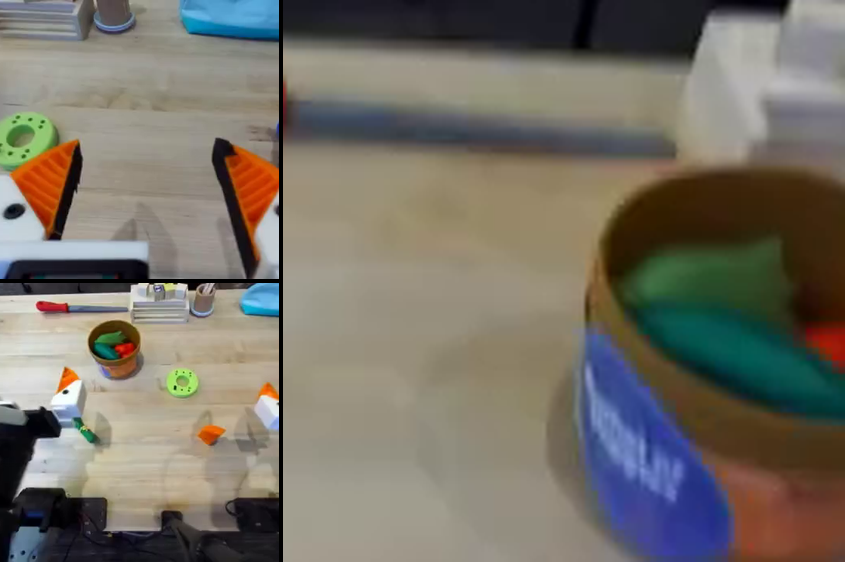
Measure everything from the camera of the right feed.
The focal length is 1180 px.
### How far is the orange-brown bucket at pixel x=827, y=511 from me, looking through this camera, in centimetres?
39.6

### The surface at x=375, y=176 and the surface at x=586, y=505: which one is nearer to the camera?
surface at x=586, y=505

### Guess how far the surface at x=310, y=339 is from the lens. I need it in centimetres.
49.0

